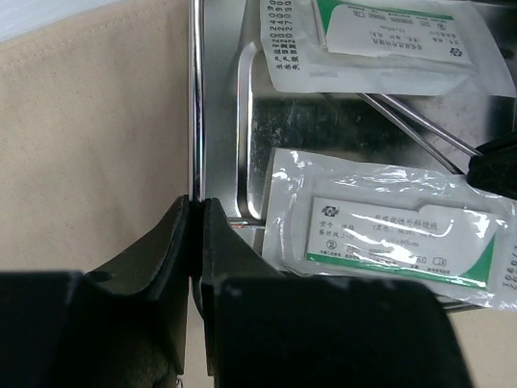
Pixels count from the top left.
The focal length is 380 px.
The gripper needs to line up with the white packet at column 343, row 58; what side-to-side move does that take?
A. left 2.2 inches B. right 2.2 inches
B.
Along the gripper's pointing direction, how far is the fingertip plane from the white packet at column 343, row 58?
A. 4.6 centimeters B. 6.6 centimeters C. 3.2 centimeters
A.
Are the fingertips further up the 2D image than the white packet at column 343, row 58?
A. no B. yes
A.
